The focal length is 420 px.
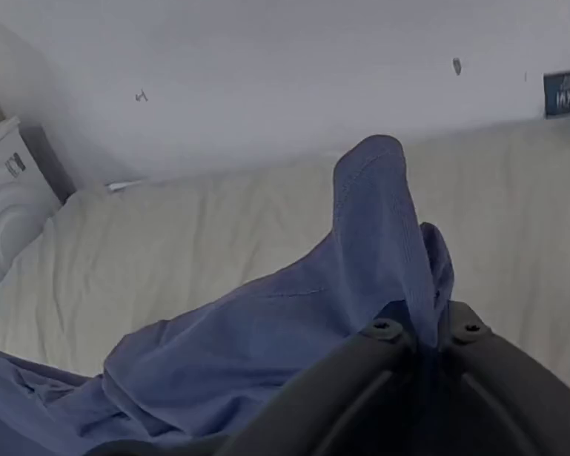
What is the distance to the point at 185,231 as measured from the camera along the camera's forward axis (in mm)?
1098

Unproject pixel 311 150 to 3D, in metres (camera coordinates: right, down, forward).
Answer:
(0.073, -0.216, 1.186)

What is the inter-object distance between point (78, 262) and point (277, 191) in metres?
0.622

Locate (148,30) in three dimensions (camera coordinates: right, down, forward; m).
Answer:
(-0.433, -0.536, 1.133)

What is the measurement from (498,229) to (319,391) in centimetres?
74.9

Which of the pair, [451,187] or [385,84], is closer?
[451,187]

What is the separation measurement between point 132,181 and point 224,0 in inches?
28.58

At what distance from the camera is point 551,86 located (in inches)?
34.18

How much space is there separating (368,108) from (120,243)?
0.785m

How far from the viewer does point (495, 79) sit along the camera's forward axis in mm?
911

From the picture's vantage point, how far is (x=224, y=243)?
1005 mm

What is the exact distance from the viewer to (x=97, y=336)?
918 mm

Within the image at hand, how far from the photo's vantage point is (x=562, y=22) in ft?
2.465

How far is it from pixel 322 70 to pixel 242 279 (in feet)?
1.852

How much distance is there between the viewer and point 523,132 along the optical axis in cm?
90.0

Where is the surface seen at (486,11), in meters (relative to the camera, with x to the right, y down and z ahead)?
(0.453, -0.499, 0.803)

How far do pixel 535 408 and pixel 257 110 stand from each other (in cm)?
119.7

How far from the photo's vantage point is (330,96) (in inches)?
43.01

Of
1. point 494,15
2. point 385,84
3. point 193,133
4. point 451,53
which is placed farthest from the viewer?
point 193,133

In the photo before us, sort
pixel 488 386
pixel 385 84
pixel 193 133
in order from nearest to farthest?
pixel 488 386 < pixel 385 84 < pixel 193 133

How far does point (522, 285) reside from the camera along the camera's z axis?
2.017ft

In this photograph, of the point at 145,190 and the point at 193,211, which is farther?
the point at 145,190

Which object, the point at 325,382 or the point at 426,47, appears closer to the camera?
the point at 325,382
